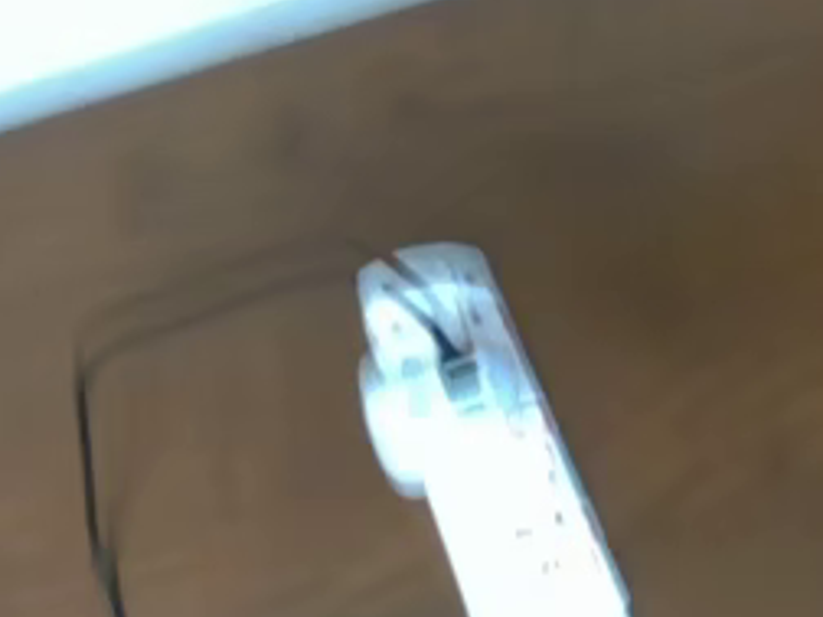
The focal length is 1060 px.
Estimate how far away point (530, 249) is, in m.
0.568
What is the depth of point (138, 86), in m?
0.653
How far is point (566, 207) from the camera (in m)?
0.579
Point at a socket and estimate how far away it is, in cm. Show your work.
Position in the image: (478, 481)
Opposite edges: (428, 501), (563, 444)
Size in the image = sqrt((563 - 428)^2 + (501 - 444)^2) = 147 px
True size ≈ 7.0 cm
Distance from the camera = focal length * true size / size in the image = 1060 * 7.0 / 147 = 50.5 cm
